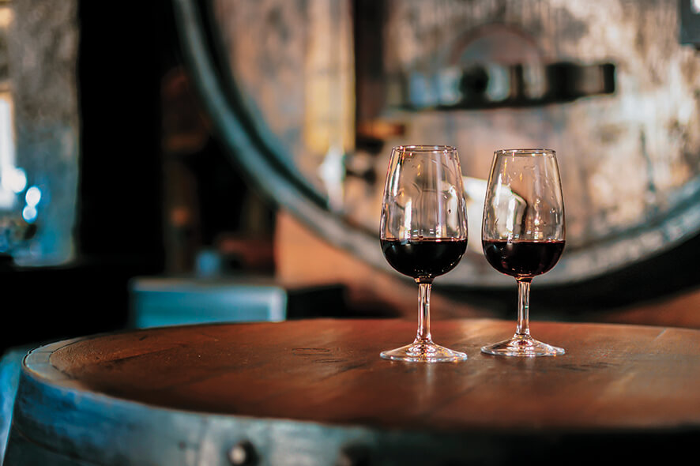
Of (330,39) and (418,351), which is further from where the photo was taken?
(330,39)

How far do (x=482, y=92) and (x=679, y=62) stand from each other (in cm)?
37

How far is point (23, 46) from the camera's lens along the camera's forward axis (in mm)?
2396

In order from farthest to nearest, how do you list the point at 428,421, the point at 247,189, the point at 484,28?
1. the point at 247,189
2. the point at 484,28
3. the point at 428,421

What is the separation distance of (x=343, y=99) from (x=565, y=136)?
0.48m

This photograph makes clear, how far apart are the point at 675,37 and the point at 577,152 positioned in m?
0.26

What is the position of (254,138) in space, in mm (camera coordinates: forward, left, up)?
(1890, 210, 206)

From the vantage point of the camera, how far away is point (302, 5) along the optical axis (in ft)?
6.22

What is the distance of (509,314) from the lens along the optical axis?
171cm

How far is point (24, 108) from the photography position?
240cm

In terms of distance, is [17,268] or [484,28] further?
[17,268]

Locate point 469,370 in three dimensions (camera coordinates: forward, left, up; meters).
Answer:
(0.75, -0.10, -0.12)

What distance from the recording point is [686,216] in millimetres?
1416

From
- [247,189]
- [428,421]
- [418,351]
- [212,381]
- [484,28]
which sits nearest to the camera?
[428,421]

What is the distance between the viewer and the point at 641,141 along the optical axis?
153cm

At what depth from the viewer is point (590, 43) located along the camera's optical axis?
1.58 metres

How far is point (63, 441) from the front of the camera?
64 cm

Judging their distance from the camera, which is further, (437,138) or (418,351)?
(437,138)

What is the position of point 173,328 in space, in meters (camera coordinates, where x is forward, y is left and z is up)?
(1.05, 0.21, -0.12)

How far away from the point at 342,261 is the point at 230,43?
1.84ft

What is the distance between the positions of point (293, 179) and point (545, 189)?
1043 millimetres

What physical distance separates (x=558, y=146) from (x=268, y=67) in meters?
0.69

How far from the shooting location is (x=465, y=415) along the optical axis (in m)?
0.56
